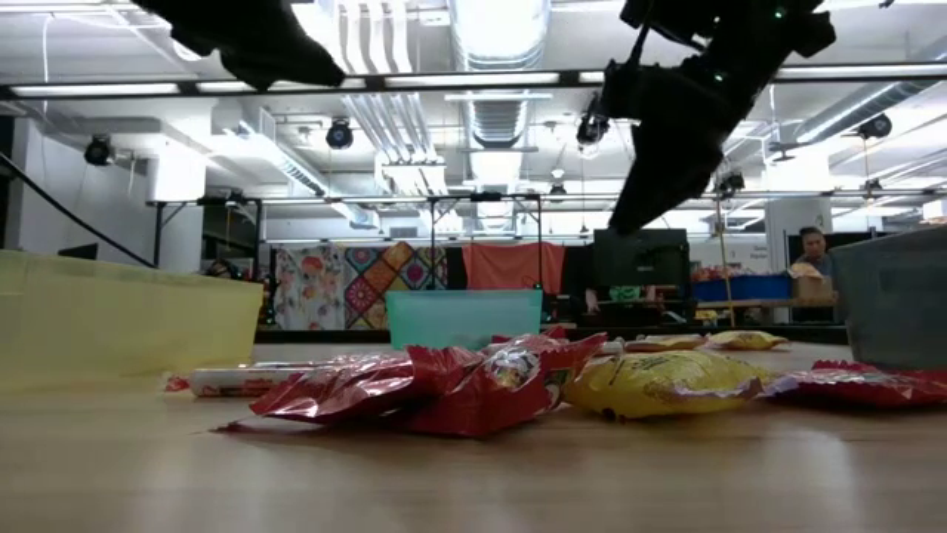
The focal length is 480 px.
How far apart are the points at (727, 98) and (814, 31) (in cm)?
8.3
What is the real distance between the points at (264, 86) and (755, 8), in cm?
37.9
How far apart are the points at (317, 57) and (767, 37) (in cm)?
32.3
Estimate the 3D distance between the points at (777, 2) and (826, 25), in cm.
4.3
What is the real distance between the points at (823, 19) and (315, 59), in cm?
37.3
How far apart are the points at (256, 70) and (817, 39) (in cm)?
41.0
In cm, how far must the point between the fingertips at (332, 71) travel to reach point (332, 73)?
0.8
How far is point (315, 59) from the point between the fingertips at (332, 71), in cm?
1.5
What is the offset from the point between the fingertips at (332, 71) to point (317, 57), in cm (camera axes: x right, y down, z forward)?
-0.5, -0.3, -1.4
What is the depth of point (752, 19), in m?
0.36
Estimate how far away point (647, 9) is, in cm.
39.0
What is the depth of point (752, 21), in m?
0.36
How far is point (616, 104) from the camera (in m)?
0.42
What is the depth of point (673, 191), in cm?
41.6
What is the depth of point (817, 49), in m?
0.38
